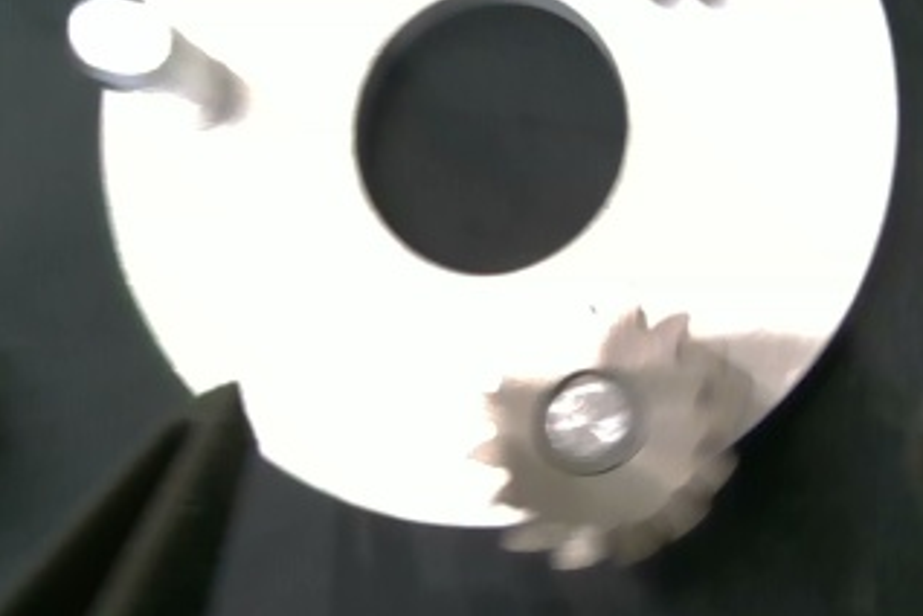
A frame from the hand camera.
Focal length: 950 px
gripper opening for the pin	15mm.
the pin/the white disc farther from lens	The white disc.
